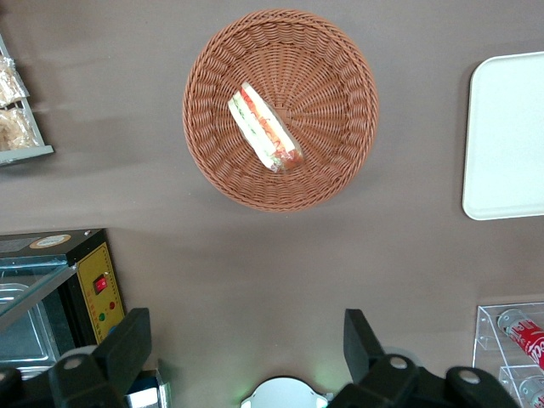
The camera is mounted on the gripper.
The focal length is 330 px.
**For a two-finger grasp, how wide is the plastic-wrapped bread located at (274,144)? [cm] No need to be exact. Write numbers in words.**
five centimetres

